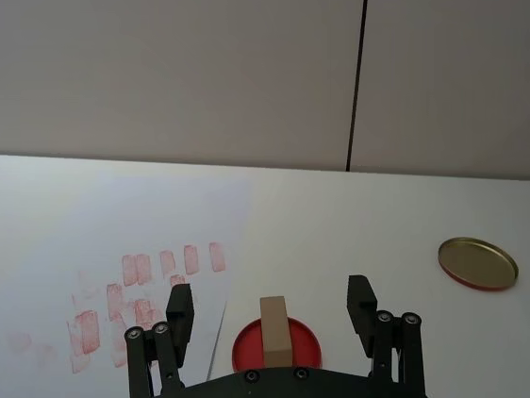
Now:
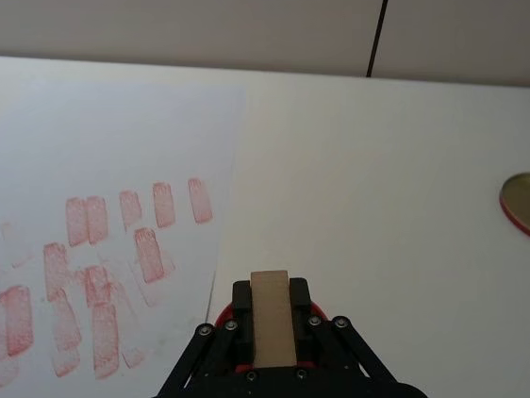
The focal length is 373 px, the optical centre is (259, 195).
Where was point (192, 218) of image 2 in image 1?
[211, 268]
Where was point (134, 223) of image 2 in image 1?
[170, 271]
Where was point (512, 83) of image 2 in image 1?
[456, 175]
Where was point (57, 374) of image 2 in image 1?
[116, 366]
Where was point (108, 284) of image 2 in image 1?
[151, 310]
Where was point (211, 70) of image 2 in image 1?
[228, 167]
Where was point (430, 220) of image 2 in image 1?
[384, 271]
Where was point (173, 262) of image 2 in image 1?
[197, 297]
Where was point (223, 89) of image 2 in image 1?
[236, 180]
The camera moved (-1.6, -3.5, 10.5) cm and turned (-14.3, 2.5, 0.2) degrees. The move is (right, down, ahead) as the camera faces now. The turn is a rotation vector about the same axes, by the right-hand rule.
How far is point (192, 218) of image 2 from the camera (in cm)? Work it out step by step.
Match in image 1: (211, 268)
Lens distortion: small
Corrected for the turn = (211, 268) rotated by (14.3, -2.5, -0.2) degrees = (195, 174)
Parallax in y = 174 - 218 = -44 px
Pixels from centre = 174 - 195 = -21 px
Depth = (focal length × move down - pixels from centre × move ahead) / parallax = (373 × (-3.5) - (-21) × 10.5) / (-44) = (-1305.5 - (-220.5)) / (-44) = -1085 / (-44) = 24.7 cm
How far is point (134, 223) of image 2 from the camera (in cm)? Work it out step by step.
Match in image 1: (170, 271)
Lens distortion: small
Corrected for the turn = (170, 271) rotated by (14.3, -2.5, -0.2) degrees = (155, 178)
Parallax in y = 178 - 223 = -45 px
Pixels from centre = 178 - 195 = -17 px
Depth = (focal length × move down - pixels from centre × move ahead) / parallax = (373 × (-3.5) - (-17) × 10.5) / (-45) = (-1305.5 - (-178.5)) / (-45) = -1127 / (-45) = 25.0 cm
